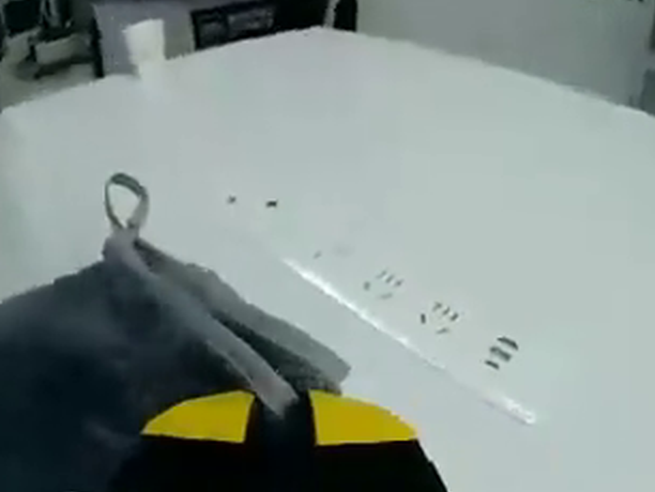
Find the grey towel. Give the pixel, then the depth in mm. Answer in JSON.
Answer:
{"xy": [69, 401], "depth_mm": 147}

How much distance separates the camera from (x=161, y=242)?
1.033ft

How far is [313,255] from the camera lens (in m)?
0.310

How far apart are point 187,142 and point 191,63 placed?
33.9 centimetres

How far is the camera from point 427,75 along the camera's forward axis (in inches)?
26.17

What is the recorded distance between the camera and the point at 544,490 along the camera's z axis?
0.572 feet

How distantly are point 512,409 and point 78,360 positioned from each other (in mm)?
206

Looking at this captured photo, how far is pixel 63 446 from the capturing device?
0.446ft

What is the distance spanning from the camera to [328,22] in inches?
97.30

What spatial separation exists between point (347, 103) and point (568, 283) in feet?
1.198

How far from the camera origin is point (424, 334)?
0.838ft

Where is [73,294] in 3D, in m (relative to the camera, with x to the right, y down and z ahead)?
(-0.115, 0.025, 0.185)

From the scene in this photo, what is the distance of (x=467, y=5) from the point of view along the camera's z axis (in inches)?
86.39

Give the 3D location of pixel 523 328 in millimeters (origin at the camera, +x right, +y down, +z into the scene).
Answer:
(121, 53, 259)

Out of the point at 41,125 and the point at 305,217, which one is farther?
the point at 41,125

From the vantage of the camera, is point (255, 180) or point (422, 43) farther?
point (422, 43)

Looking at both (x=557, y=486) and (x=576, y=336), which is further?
(x=576, y=336)

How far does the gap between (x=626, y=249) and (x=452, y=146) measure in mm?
213
